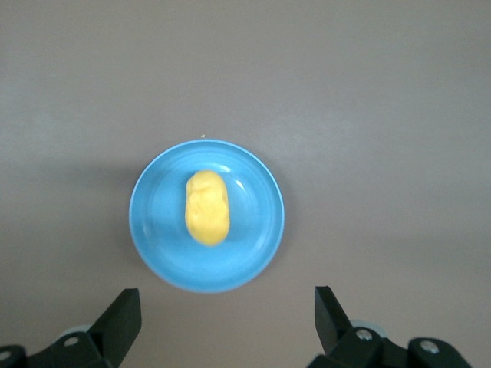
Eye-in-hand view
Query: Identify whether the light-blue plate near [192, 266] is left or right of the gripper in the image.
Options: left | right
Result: left
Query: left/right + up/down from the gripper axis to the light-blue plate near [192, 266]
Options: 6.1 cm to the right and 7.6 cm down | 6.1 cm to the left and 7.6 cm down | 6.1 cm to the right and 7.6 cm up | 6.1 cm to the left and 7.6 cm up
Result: 6.1 cm to the left and 7.6 cm down
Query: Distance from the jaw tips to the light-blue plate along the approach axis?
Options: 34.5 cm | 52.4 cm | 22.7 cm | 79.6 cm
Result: 22.7 cm
